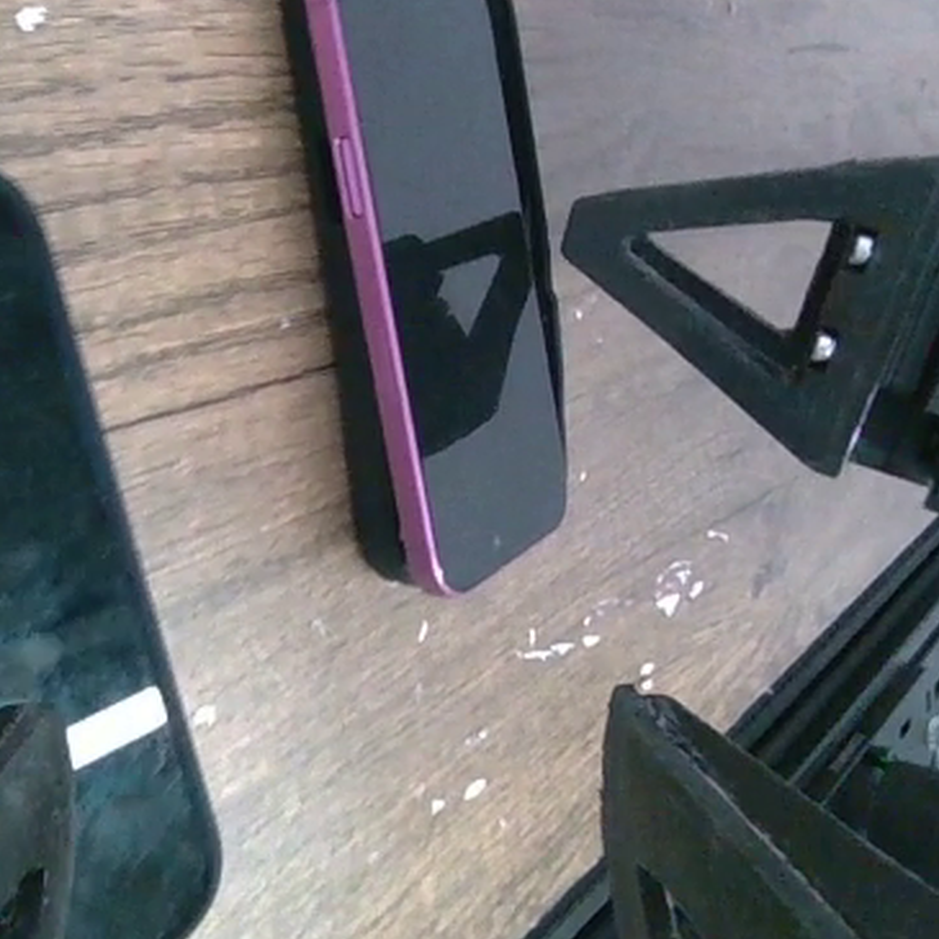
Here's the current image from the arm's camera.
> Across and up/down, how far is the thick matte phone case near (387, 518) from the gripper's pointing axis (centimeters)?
right: 1.2 cm / down: 5.3 cm
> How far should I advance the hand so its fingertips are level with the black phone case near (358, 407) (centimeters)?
13.8 cm
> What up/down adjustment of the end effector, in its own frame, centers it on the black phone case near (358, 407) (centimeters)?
down: 3.0 cm
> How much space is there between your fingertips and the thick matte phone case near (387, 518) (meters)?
0.139 m
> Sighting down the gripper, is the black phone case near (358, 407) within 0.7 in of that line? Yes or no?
no
